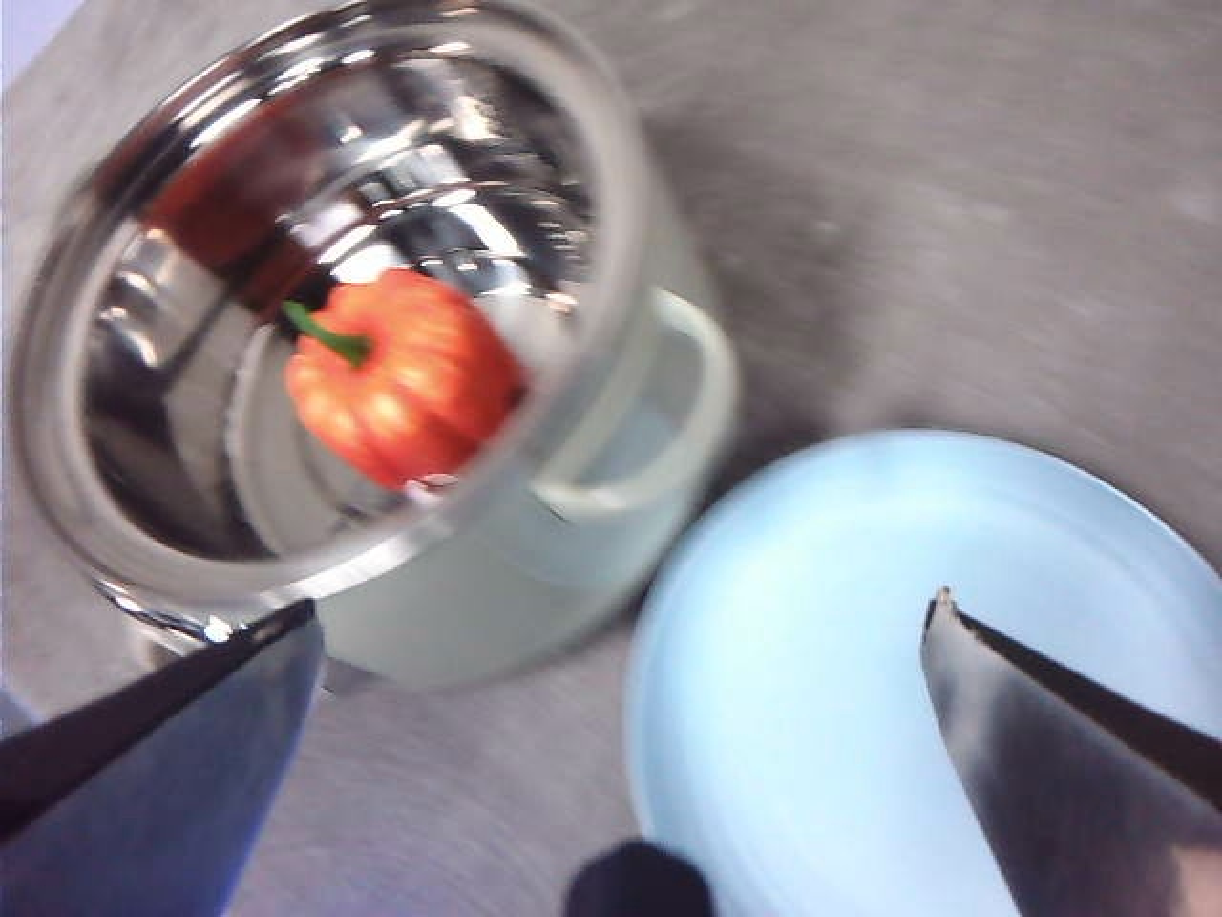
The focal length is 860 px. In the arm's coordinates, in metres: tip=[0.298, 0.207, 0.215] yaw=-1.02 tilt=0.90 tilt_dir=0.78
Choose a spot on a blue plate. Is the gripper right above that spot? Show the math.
Blue plate: at (860, 650)
Where the gripper would land: (769, 790)
Error right in the image ≈ 0.036 m
Error up in the image ≈ 0.046 m
Image right, in the arm's axes = (cos(yaw), sin(yaw)) = (cos(-1.02), sin(-1.02)) = (0.523, -0.852)
Image up, in the arm's axes = (-sin(yaw), cos(yaw)) = (0.852, 0.523)
Move = error right × image right + error up × image up = 0.036 × (0.523, -0.852) + 0.046 × (0.852, 0.523) = (0.058, -0.007) m
Target = tip + move = (0.298, 0.207) + (0.058, -0.007) = (0.356, 0.200) m
Distance to move = √(0.058² + (-0.007)²) = 0.058 m
Lined up (within 0.02 m)? 0.058 ≥ 0.02, so no
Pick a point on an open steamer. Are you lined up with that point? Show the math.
Open steamer: at (501, 554)
Where the gripper would land: (769, 790)
Error right in the image ≈ -0.063 m
Error up in the image ≈ 0.053 m
Image right, in the arm's axes = (cos(yaw), sin(yaw)) = (cos(-1.02), sin(-1.02)) = (0.523, -0.852)
Image up, in the arm's axes = (-sin(yaw), cos(yaw)) = (0.852, 0.523)
Move = error right × image right + error up × image up = -0.063 × (0.523, -0.852) + 0.053 × (0.852, 0.523) = (0.012, 0.081) m
Target = tip + move = (0.298, 0.207) + (0.012, 0.081) = (0.310, 0.288) m
Distance to move = √(0.012² + 0.081²) = 0.082 m
Lined up (within 0.02 m)? 0.082 ≥ 0.02, so no
